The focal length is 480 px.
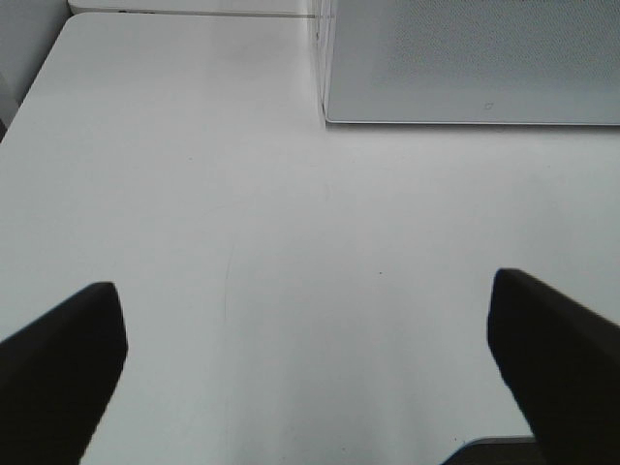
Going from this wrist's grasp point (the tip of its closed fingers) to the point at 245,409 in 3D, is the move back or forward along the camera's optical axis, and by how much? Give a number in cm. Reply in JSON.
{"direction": "forward", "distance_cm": 21.7}

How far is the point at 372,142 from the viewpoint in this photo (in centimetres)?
52.4

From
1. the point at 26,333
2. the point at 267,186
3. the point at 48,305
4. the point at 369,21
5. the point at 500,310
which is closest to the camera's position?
the point at 26,333

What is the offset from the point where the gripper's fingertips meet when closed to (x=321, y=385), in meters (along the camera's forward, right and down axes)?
(0.230, 0.009, 0.095)

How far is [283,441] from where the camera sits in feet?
1.06

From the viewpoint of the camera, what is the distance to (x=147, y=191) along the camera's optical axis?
46.7cm

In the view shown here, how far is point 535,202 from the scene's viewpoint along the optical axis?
0.47 meters

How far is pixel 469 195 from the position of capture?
47.9cm

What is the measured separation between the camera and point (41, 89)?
1.846ft

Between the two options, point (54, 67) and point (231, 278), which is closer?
point (231, 278)

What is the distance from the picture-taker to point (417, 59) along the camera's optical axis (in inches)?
18.60

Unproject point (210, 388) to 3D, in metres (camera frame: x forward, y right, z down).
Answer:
(0.345, -0.070, 0.128)

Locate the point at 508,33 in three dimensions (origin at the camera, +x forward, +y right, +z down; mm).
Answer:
(454, 188, -167)

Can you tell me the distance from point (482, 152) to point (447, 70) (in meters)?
0.10

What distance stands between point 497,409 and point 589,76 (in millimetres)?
351

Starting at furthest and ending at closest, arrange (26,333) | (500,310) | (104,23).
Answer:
1. (104,23)
2. (500,310)
3. (26,333)

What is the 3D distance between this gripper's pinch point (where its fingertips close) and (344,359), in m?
0.26

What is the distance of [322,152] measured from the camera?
0.51 meters

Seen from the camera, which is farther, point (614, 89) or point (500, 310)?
point (614, 89)

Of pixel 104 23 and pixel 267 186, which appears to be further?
pixel 104 23

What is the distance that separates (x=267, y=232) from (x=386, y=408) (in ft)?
0.59

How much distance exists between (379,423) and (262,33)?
20.60 inches

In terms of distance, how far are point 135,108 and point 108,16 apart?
0.21 meters

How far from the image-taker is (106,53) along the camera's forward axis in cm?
61.5

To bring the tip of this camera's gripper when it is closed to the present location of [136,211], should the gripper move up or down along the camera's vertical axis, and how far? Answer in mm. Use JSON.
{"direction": "up", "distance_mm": 31}

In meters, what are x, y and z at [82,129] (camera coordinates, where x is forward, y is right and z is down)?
(0.521, -0.243, -0.089)

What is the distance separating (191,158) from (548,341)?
443 mm
